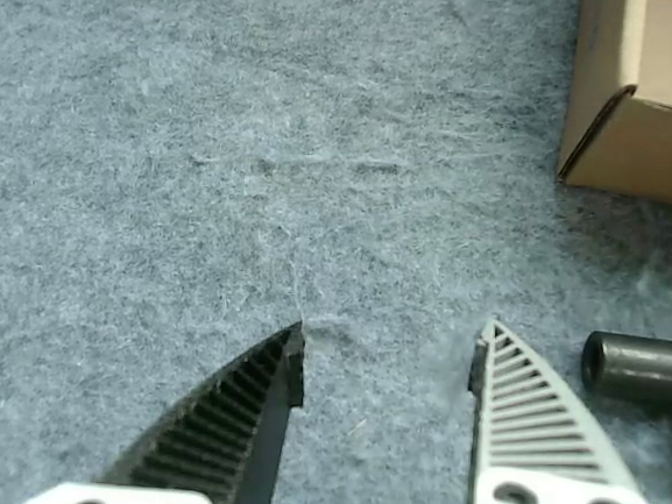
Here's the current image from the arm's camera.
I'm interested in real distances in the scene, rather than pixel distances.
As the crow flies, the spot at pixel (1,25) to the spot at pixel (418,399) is 23 cm.
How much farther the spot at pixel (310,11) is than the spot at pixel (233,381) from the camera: 10 cm.
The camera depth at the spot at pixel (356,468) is 15 cm.
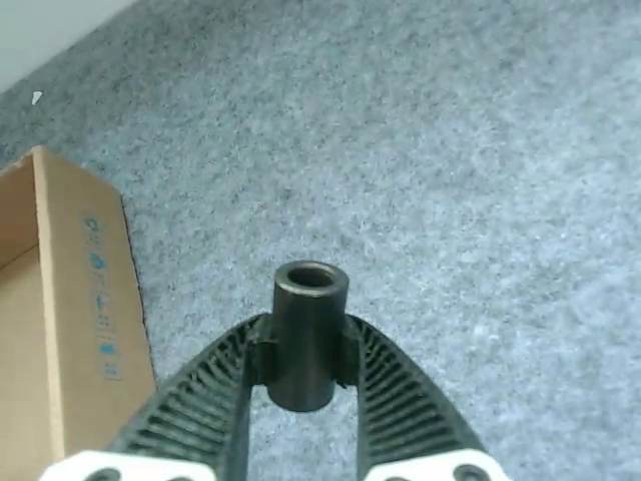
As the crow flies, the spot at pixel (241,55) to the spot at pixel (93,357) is 18 cm.
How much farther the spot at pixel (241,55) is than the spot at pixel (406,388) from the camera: 17 cm.
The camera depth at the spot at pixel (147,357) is 21 cm.
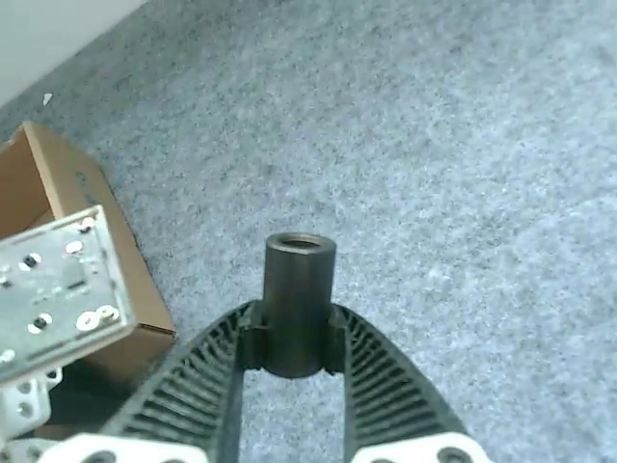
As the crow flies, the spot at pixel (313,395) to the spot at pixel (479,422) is 7 cm.
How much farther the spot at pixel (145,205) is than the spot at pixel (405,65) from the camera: 4 cm.
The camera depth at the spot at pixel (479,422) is 16 cm.
